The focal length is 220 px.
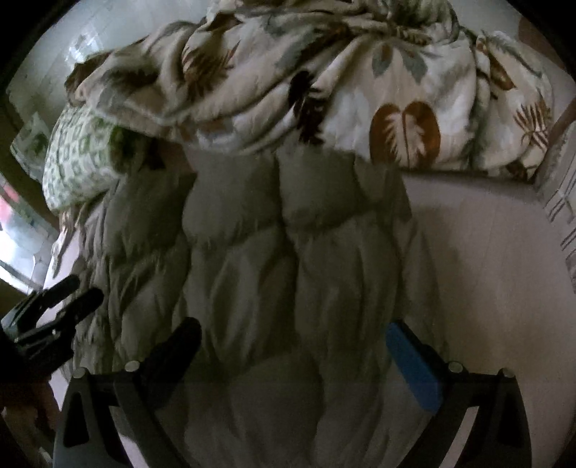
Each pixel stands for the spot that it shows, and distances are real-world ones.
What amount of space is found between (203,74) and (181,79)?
35mm

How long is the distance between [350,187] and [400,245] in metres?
0.070

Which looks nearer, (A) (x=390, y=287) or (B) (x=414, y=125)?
(A) (x=390, y=287)

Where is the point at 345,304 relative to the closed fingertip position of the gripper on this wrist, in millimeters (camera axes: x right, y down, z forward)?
(39, 3, 30)

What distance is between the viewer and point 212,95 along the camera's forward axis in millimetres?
253

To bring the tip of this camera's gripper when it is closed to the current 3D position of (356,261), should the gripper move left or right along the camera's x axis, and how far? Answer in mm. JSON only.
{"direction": "right", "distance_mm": 51}

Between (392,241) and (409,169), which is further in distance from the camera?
(409,169)

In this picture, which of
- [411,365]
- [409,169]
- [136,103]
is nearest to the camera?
[411,365]

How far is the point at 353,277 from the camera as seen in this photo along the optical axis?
167 millimetres

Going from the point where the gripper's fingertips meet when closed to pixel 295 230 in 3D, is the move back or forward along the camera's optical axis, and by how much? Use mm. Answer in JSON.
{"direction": "forward", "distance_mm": 61}

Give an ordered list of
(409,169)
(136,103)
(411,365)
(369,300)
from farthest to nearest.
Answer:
(409,169), (136,103), (369,300), (411,365)

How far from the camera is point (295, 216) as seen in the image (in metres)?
0.188

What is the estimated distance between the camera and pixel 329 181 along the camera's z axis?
0.634ft

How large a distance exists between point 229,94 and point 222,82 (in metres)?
0.033

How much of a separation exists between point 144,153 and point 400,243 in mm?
412

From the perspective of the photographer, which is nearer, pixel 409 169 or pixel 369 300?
pixel 369 300

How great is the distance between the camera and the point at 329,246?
0.182 meters

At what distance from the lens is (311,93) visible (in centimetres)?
24.1

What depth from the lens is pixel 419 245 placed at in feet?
0.597

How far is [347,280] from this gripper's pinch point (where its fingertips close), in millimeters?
58

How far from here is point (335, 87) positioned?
234mm

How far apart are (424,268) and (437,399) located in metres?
0.142

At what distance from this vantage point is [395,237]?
19.2 cm

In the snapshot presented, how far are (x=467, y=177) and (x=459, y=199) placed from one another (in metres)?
0.075

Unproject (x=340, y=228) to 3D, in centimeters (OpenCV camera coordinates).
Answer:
(4.2, -2.0, 19.1)

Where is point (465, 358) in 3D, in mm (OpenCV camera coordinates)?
(198, 121, 174)

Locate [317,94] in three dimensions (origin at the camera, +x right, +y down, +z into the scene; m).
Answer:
(0.034, -0.208, 0.240)
